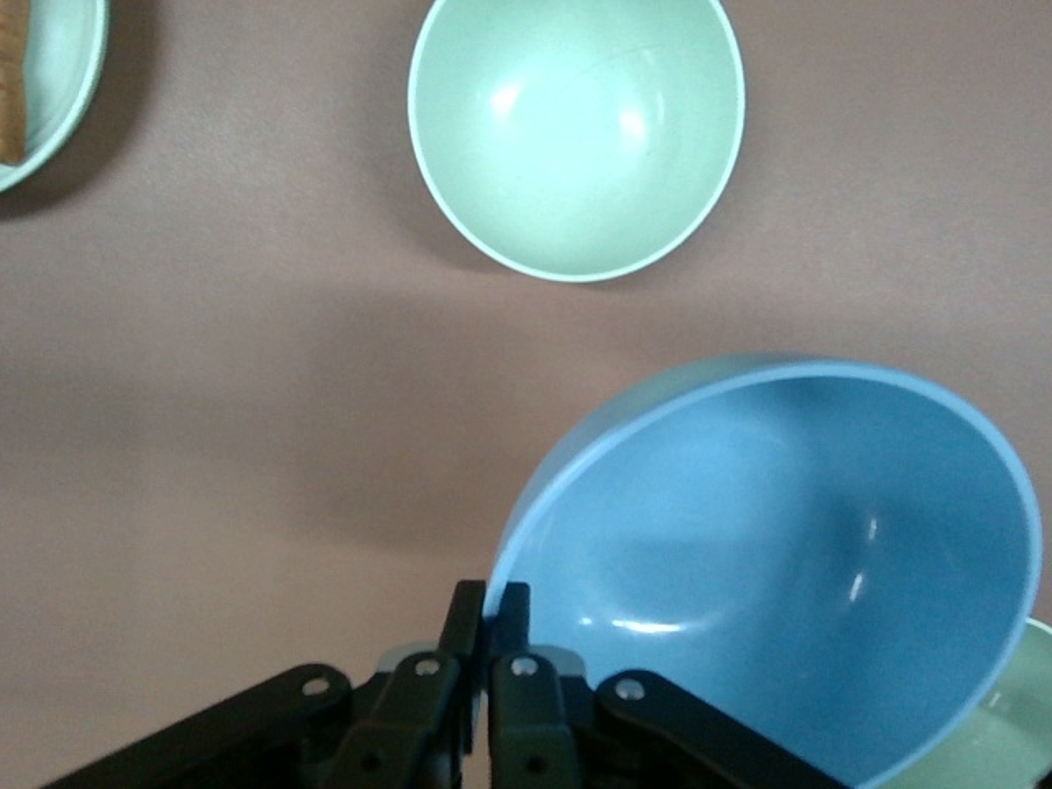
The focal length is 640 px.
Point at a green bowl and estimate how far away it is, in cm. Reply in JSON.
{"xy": [576, 124], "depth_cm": 29.7}
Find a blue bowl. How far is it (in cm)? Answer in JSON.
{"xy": [794, 535], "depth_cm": 19.0}
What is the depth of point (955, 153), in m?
0.32
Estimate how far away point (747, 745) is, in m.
0.10
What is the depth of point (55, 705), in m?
0.36
